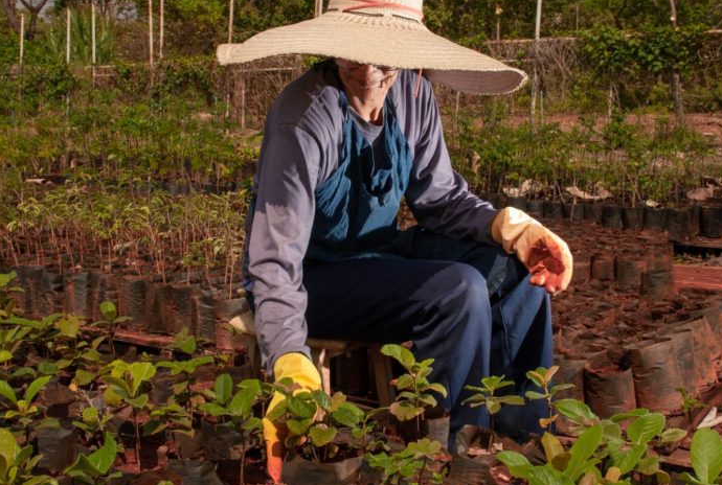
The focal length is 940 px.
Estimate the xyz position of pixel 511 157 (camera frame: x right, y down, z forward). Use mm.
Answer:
(1134, -644, 7093)

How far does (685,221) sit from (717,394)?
314cm

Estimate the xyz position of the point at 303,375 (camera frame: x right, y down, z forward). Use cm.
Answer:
(-13, 31, 216)

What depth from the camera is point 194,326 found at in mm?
3715

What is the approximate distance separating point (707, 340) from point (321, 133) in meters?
1.63

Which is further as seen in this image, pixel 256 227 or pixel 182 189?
pixel 182 189

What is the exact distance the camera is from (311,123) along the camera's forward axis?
8.14ft

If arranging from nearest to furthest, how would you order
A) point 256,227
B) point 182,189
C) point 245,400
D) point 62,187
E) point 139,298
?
point 245,400 → point 256,227 → point 139,298 → point 62,187 → point 182,189

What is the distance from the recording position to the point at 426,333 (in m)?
2.48

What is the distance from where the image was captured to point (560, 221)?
6.14 metres

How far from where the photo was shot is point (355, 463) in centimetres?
191

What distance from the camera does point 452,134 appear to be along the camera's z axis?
31.4 feet

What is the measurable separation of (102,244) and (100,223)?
0.48m

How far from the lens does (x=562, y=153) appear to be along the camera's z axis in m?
7.17

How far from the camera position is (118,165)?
8.02 m

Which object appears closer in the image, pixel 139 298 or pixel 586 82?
pixel 139 298

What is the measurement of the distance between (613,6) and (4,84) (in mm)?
19411

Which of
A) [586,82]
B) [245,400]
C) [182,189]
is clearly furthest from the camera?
[586,82]

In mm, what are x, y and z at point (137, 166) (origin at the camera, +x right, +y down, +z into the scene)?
(-1852, -629, 7778)

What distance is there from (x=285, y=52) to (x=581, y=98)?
1063 cm

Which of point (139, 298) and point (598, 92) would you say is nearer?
point (139, 298)

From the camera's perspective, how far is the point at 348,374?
10.1 ft

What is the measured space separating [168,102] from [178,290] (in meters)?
6.19
